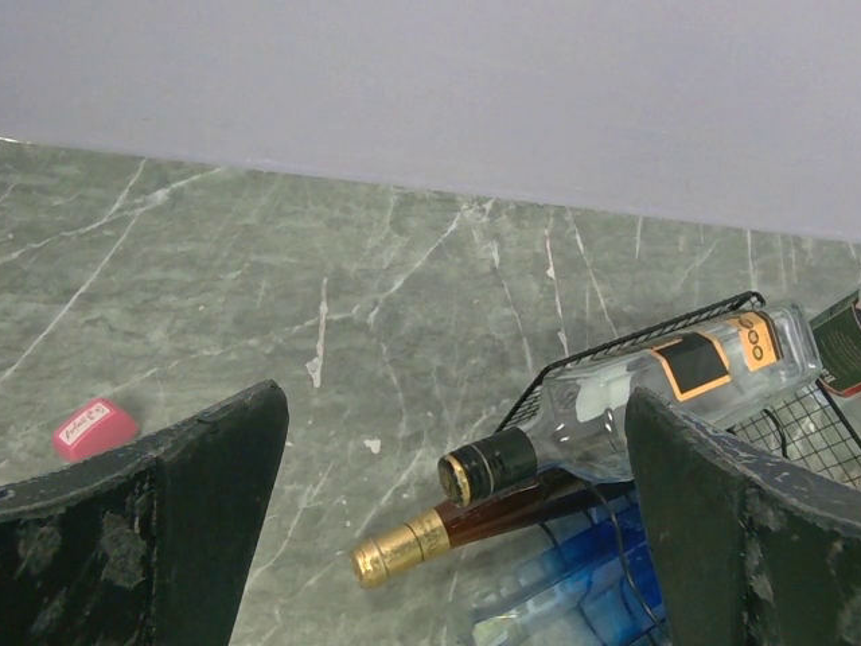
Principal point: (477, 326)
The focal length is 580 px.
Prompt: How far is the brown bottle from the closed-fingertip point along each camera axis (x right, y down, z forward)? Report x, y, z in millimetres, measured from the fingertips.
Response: [59, 103, 262]

